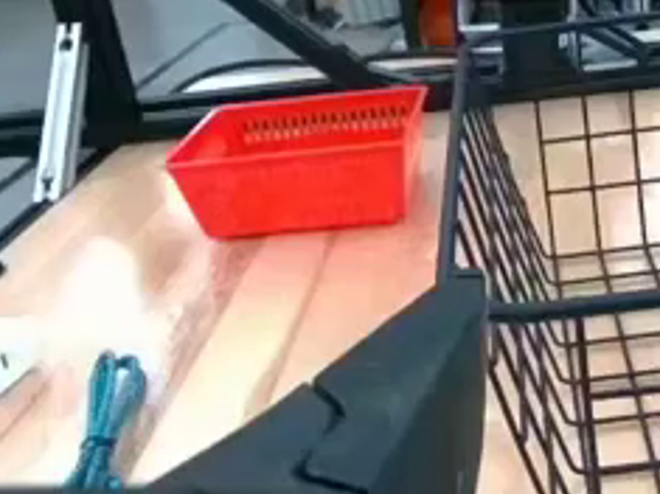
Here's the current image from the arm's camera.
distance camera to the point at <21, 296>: 58.4 cm
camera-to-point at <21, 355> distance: 49.5 cm
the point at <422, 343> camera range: 8.5 cm
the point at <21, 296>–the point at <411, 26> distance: 208.0 cm
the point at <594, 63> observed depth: 72.1 cm
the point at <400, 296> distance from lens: 48.7 cm
